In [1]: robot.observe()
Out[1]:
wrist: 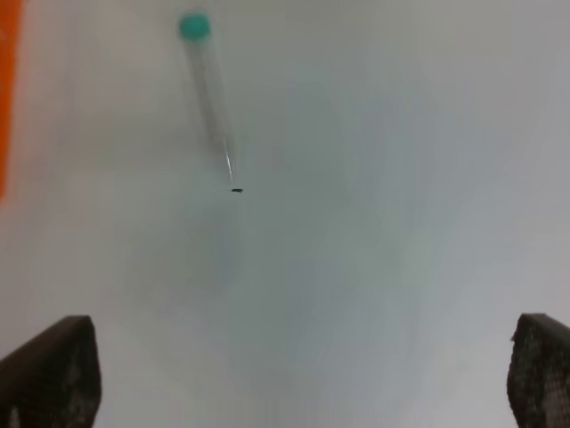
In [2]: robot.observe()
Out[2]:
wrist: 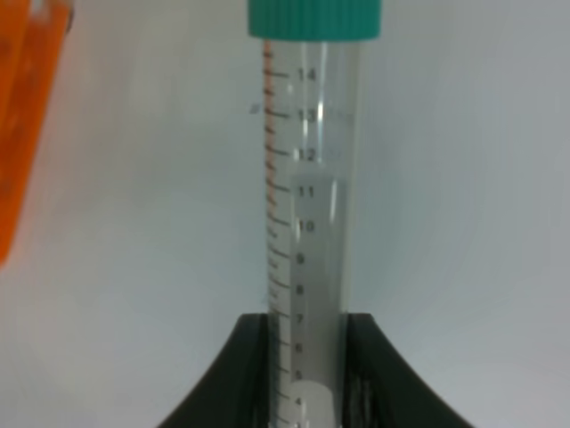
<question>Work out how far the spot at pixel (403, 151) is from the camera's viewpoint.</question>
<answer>about 36.4 cm</answer>
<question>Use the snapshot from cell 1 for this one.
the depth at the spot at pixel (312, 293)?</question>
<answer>about 37.4 cm</answer>
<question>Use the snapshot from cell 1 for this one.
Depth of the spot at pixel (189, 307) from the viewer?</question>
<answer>about 37.6 cm</answer>
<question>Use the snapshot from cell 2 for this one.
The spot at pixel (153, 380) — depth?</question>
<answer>about 35.2 cm</answer>
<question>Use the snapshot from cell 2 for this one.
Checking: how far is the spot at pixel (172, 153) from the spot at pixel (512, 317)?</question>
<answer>about 25.3 cm</answer>
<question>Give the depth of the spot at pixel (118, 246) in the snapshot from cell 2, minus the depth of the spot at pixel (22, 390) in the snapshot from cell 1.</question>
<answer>26.7 cm</answer>
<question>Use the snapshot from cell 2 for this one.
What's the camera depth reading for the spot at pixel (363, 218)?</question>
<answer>about 36.1 cm</answer>
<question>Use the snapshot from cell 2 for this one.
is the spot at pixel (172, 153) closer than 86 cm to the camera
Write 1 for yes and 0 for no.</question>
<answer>1</answer>
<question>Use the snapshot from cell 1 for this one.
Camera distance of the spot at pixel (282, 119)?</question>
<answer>about 39.4 cm</answer>
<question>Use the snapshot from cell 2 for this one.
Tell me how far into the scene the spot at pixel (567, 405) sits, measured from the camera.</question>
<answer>about 36.2 cm</answer>
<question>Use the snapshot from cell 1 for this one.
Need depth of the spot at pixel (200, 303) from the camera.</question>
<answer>about 37.6 cm</answer>
